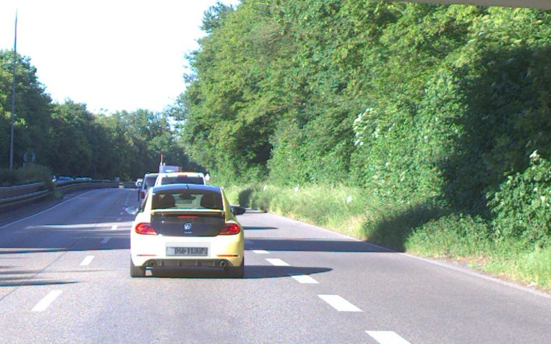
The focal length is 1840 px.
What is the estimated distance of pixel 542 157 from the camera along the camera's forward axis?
125ft

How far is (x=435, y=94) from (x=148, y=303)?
111ft

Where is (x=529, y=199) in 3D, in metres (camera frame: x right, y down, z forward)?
(5.25, 0.57, 38.29)

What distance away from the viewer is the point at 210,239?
27319 millimetres

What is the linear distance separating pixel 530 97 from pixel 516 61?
91cm

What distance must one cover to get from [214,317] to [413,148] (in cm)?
4215

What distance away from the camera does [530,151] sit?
38.6 metres

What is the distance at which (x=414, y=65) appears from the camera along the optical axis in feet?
179

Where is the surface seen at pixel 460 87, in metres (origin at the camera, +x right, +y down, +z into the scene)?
(5.05, -2.28, 50.61)

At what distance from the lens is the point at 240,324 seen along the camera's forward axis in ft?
64.6

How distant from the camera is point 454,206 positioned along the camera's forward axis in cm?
4278

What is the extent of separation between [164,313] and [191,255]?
6214mm

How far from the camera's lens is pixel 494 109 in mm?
41795

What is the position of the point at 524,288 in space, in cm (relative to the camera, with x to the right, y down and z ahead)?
(366, 170, 2714)

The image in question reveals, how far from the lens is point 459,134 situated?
46386 mm

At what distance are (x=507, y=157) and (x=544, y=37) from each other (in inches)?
126

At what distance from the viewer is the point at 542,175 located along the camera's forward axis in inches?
1485

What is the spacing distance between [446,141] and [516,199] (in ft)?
40.6
